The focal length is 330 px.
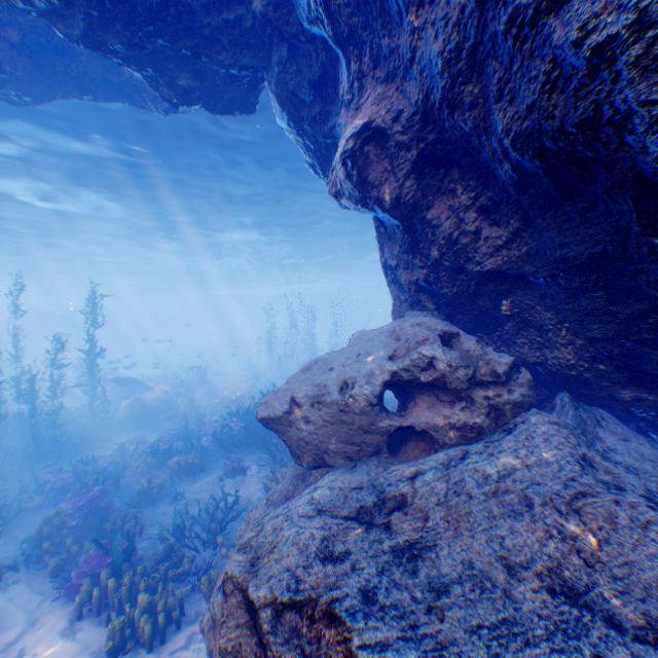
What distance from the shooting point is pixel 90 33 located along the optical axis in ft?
16.0

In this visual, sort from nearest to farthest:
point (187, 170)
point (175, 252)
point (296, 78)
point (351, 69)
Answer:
1. point (351, 69)
2. point (296, 78)
3. point (187, 170)
4. point (175, 252)

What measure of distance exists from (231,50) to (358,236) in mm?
23141

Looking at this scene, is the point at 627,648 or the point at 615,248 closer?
the point at 627,648

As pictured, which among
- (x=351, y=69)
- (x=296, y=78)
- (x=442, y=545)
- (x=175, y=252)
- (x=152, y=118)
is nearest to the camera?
(x=442, y=545)

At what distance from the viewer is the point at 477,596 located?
2514mm

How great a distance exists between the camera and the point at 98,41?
498 cm

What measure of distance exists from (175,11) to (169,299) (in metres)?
76.8

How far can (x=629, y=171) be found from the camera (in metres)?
2.08

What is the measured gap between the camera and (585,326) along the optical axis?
12.0ft

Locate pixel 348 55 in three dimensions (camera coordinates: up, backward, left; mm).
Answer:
(3673, -4410, -255)

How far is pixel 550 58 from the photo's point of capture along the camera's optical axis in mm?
2033

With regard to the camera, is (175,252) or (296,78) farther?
(175,252)

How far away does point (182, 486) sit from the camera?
11289 millimetres

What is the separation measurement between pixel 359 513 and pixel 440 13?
484 centimetres

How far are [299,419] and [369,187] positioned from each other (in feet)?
12.0

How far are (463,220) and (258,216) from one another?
1957 centimetres

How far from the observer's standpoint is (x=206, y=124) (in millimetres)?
11703

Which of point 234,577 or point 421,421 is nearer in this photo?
point 234,577

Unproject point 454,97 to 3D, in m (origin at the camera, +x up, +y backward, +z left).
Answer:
(2.18, -3.09, -1.18)

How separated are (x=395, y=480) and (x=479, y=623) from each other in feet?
5.42

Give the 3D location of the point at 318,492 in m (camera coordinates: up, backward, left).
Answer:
(-1.95, -3.91, 0.13)

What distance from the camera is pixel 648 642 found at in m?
2.10
